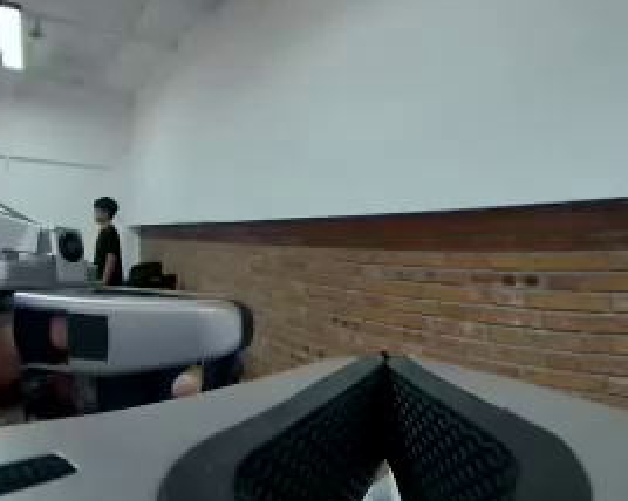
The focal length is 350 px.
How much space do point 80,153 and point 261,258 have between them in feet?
9.889

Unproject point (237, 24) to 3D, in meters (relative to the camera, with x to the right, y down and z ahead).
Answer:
(-0.544, -1.415, 1.993)

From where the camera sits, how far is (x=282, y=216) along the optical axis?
63.36 inches

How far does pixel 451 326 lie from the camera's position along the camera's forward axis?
114.6 centimetres

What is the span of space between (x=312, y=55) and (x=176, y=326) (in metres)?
1.547

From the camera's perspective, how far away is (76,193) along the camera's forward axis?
364.1cm

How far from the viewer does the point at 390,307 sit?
1.346m

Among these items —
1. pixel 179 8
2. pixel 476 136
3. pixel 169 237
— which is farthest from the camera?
pixel 169 237

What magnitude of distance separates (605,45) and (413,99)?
1.966 feet

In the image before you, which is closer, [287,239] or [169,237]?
[287,239]

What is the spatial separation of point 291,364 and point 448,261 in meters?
1.056

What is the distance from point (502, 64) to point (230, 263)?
75.94 inches

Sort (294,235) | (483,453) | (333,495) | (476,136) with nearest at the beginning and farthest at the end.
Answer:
(483,453) < (333,495) < (476,136) < (294,235)

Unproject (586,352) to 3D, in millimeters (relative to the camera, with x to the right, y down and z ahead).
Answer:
(734, 319, 807)

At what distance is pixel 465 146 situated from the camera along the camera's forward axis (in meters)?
0.912

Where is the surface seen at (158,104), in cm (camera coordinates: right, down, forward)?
(-155.3, -134.7, 318.2)

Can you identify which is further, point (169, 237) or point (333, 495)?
point (169, 237)

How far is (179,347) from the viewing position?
0.152m

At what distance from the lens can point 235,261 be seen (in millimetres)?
2250

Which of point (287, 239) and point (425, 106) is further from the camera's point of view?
point (287, 239)

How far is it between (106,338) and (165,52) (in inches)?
146.77

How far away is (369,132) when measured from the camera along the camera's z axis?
3.907ft

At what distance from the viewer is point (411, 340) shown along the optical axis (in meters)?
1.278
